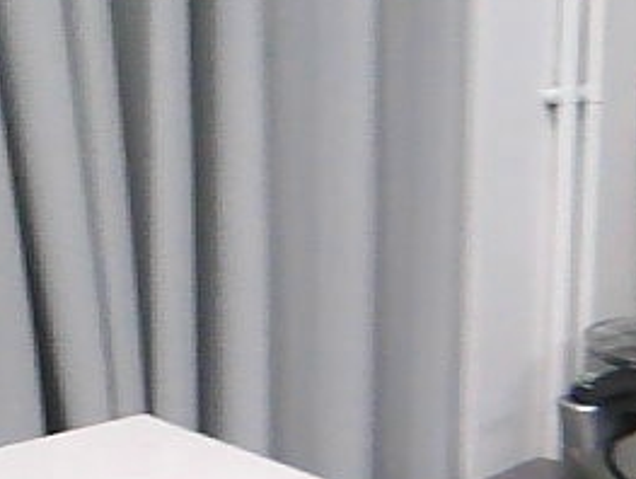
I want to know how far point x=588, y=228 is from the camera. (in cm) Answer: 102.1 cm
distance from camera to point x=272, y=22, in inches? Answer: 31.8 in
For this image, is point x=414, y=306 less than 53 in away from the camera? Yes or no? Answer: yes
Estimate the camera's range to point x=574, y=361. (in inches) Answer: 41.0 in
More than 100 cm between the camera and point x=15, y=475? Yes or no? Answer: no
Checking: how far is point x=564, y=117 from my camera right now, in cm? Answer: 99.8 cm
